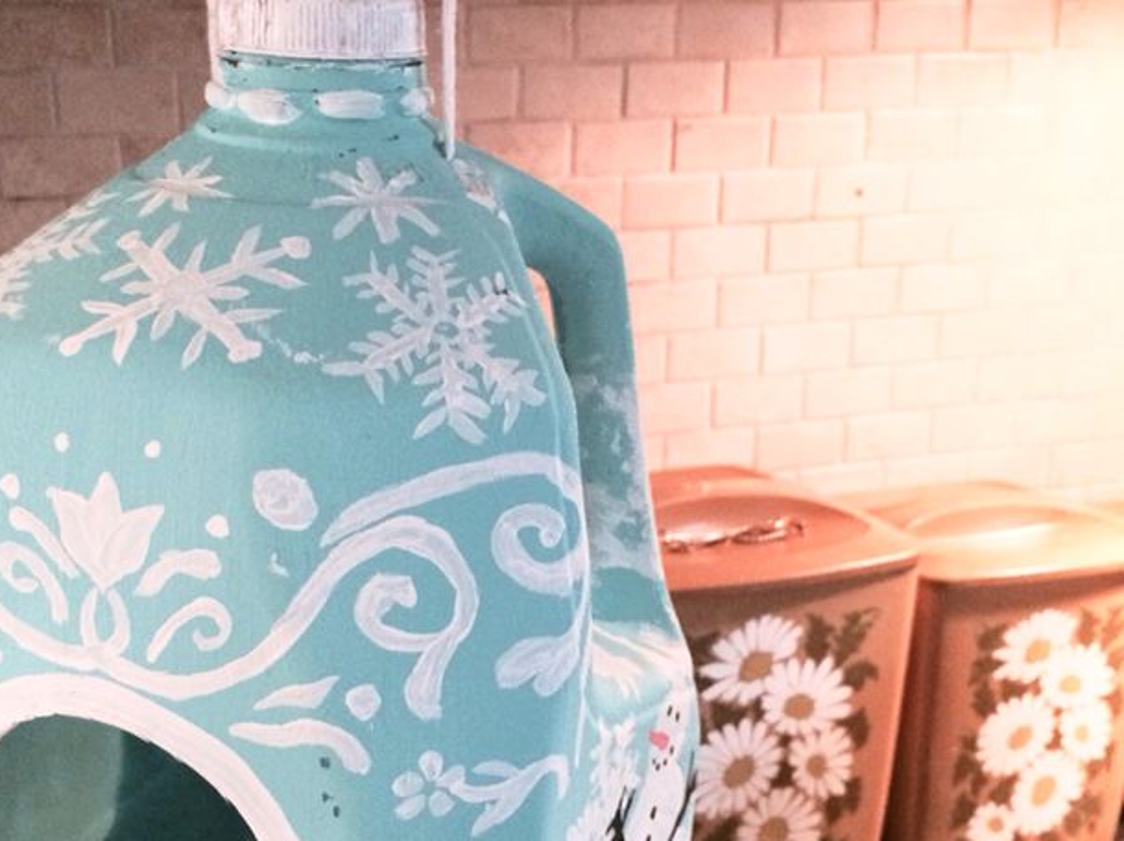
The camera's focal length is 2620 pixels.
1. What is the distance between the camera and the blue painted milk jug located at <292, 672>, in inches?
18.6 inches
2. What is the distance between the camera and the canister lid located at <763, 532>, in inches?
38.1 inches
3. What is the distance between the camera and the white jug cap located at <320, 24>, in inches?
19.8 inches
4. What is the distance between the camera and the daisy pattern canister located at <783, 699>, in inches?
37.6 inches
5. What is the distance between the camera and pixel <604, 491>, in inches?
23.0 inches
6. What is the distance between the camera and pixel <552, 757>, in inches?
19.3 inches
